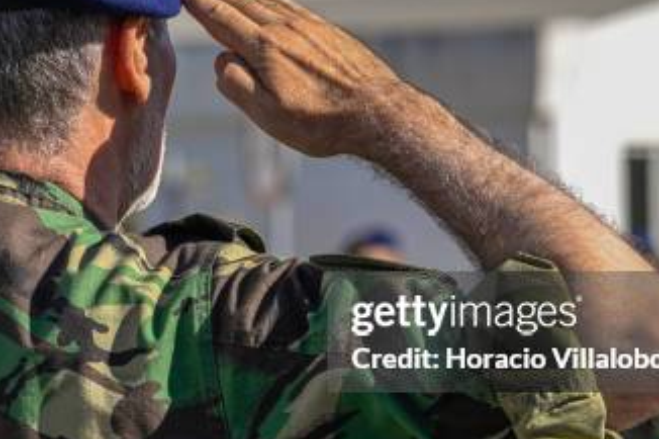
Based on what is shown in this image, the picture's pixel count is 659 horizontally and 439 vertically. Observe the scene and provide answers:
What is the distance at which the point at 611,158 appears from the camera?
23.1 meters

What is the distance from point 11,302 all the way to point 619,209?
21723 millimetres

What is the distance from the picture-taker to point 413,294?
186cm

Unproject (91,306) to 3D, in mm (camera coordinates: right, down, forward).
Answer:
(-216, 79, 1927)

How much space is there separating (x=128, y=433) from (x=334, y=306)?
0.71ft

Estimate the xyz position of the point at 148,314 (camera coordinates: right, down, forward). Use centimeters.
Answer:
(-16, 9, 192)

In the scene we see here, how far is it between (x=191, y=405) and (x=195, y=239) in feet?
0.76

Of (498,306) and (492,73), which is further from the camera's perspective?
(492,73)

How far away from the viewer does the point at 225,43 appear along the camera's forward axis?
2.01m

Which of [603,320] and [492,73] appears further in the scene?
[492,73]

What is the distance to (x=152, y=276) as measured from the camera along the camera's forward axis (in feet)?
6.40

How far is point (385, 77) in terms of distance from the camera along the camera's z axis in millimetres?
1999

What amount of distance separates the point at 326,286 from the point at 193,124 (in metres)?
17.8

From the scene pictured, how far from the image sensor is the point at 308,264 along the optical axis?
192cm

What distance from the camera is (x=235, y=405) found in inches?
73.9

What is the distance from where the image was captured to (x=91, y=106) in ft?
6.75

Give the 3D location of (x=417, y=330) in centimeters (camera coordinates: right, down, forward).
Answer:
(8, 10, 183)

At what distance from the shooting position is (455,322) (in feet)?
6.04

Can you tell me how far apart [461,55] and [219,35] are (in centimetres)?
1748

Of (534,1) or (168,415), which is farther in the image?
(534,1)

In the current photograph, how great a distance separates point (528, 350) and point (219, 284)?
0.29 meters
